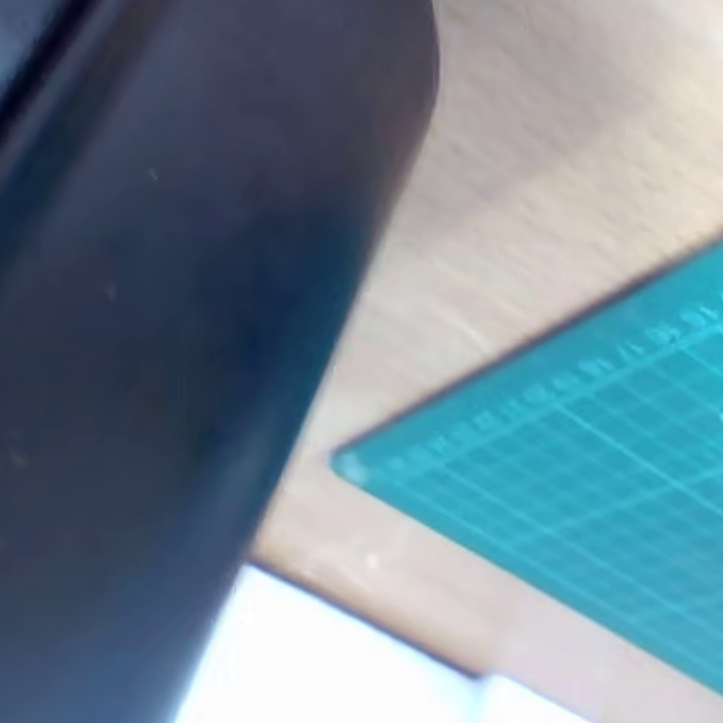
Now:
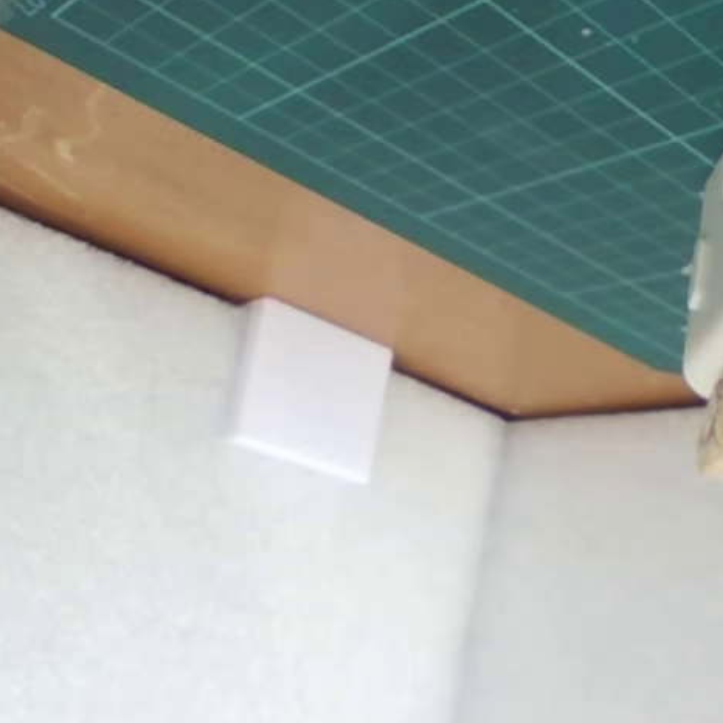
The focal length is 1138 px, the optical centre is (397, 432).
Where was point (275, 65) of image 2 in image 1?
[535, 516]
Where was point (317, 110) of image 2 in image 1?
[560, 544]
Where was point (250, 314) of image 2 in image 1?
[483, 685]
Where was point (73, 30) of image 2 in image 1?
[406, 491]
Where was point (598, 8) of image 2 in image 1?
out of view
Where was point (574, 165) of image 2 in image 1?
out of view
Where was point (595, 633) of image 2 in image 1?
out of view
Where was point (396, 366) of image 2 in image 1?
out of view
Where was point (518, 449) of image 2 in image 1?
out of view
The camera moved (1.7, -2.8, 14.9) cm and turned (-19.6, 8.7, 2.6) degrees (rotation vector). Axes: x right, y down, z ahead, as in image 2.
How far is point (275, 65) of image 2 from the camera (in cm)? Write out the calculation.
Match in image 1: (535, 516)
Lens distortion: small
Corrected for the turn = (535, 516) rotated by (19.6, -8.7, -2.6) degrees = (356, 117)
Shift in x = 356 - 275 = 81 px
Pixels from centre = 356 - 397 = -41 px
Depth = (focal length × move right - pixels from centre × move ahead) / shift = (1138 × 1.7 - (-41) × 14.9) / 81 = (1934.6 - (-610.9)) / 81 = 2545.5 / 81 = 31.4 cm
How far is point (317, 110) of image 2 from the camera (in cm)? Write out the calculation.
Match in image 1: (560, 544)
Lens distortion: small
Corrected for the turn = (560, 544) rotated by (19.6, -8.7, -2.6) degrees = (382, 145)
Shift in x = 382 - 317 = 65 px
Pixels from centre = 382 - 397 = -15 px
Depth = (focal length × move right - pixels from centre × move ahead) / shift = (1138 × 1.7 - (-15) × 14.9) / 65 = (1934.6 - (-223.5)) / 65 = 2158.1 / 65 = 33.2 cm
